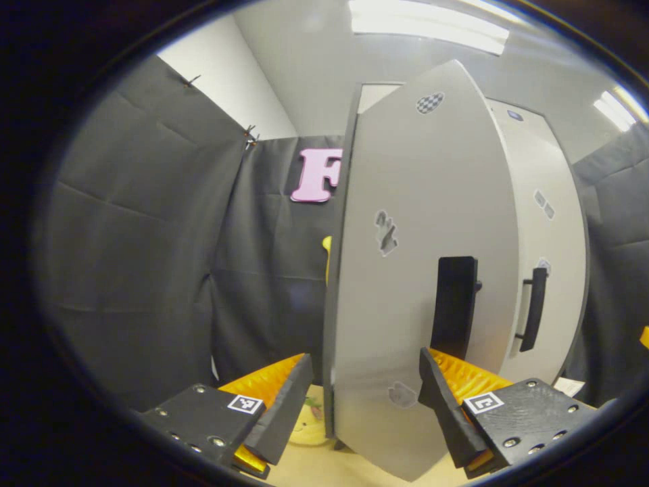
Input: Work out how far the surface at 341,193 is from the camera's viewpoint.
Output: 353 mm
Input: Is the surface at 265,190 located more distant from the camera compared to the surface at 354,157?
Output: Yes
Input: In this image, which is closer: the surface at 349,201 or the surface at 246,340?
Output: The surface at 349,201
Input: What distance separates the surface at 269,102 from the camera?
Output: 1879 mm
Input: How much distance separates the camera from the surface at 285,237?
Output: 937 mm
